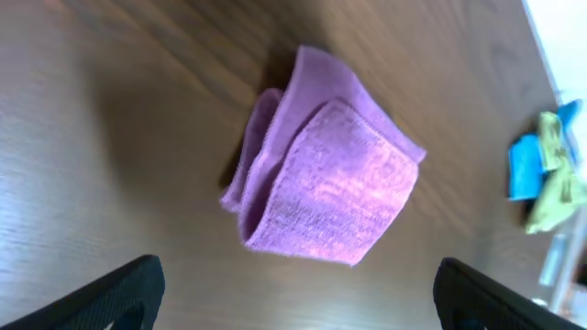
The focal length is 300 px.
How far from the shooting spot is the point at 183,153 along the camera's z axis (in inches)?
7.26

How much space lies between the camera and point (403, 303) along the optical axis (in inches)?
15.15

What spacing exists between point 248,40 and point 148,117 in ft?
0.263

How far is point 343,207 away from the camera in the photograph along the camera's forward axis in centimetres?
20.6

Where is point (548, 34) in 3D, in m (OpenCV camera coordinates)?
(0.423, -0.220, 0.495)

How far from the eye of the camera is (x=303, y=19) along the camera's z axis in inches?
8.50

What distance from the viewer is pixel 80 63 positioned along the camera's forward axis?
146 millimetres

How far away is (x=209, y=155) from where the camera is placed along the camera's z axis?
0.194m

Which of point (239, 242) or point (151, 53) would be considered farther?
point (239, 242)

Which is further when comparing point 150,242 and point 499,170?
point 499,170

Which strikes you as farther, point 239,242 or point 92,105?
point 239,242

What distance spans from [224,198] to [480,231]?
47.0cm

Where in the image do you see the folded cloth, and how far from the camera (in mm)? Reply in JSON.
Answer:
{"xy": [330, 183], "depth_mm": 192}

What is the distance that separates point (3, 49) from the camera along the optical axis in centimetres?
13.0

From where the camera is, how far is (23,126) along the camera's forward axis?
5.44 inches

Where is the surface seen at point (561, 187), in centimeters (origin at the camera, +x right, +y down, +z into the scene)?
(49.6, 4.1, 55.0)

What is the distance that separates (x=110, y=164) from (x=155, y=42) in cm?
7.2

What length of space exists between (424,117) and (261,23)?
0.216 metres
